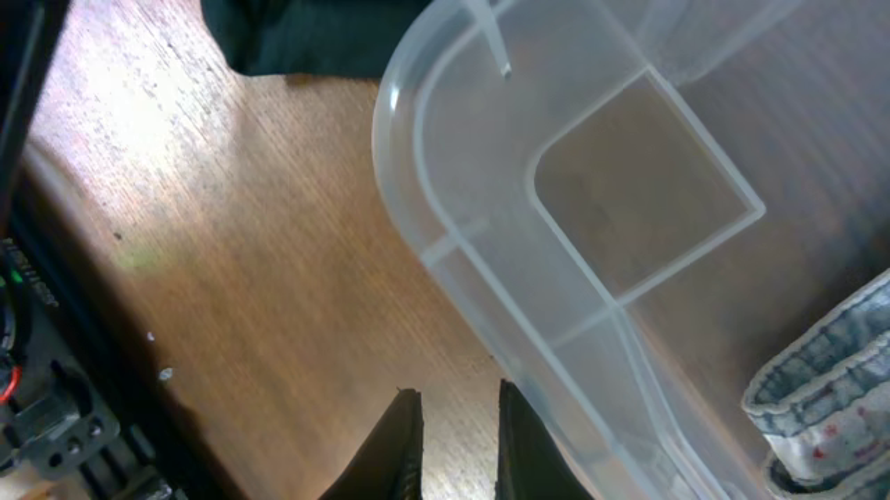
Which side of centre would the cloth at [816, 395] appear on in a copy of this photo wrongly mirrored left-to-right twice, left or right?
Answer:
right
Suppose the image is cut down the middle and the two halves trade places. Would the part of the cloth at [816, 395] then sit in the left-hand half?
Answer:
yes
